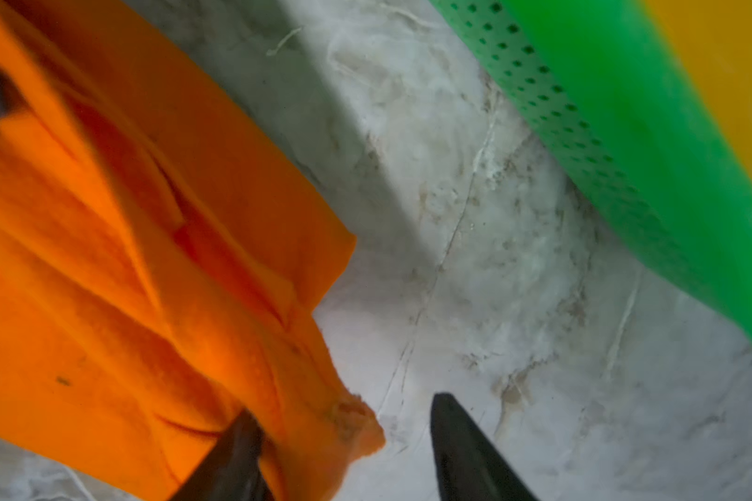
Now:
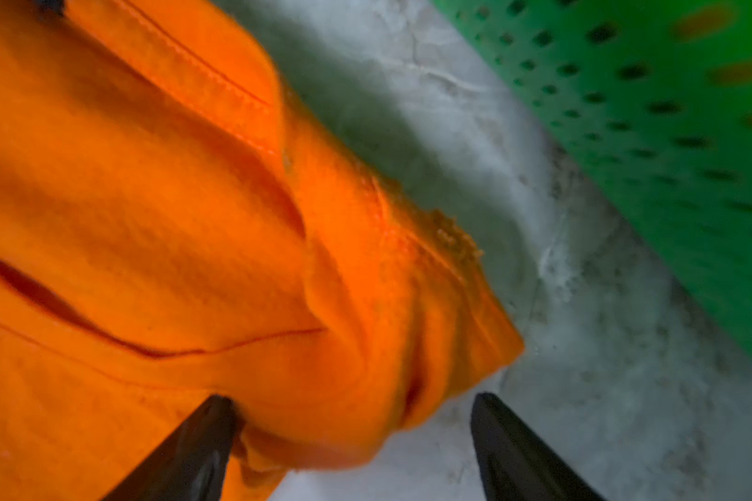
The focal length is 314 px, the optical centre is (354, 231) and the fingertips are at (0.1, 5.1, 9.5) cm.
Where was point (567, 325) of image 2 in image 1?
[493, 207]
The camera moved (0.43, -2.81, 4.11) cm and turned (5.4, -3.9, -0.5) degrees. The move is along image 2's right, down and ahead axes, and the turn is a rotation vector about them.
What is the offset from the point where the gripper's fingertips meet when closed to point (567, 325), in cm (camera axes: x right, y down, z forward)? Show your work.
Match in image 1: (493, 207)
Lens distortion: small, but non-square pixels can throw off triangulation
Estimated depth ~ 11.5 cm
Right of the camera ~ 7.8 cm
Down from the camera ~ 3.2 cm
From the fingertips = (right, down, depth) - fingertips = (7.8, 3.2, 11.5) - (0.1, 5.1, 9.5) = (7.7, -1.9, 2.0) cm
Between the fingers? no
